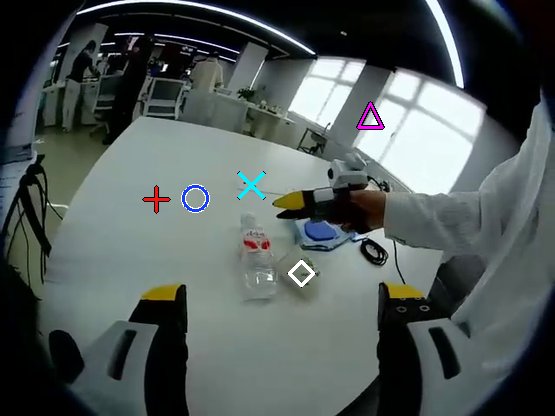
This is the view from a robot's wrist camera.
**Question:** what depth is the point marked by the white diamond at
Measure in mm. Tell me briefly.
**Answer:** 291 mm, roughly.

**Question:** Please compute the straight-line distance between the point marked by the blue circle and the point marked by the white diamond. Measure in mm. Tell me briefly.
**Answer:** Looks like 292 mm.

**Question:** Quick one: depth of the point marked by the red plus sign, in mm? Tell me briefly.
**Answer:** Roughly 330 mm from the viewpoint.

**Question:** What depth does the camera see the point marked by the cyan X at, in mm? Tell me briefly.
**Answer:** Approximately 560 mm.

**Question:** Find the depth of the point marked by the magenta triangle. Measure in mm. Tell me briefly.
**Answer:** Estimated at 2522 mm.

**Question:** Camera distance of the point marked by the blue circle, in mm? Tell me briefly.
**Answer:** About 399 mm from the camera.

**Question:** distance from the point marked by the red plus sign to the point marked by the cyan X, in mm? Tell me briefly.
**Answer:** Looks like 296 mm.

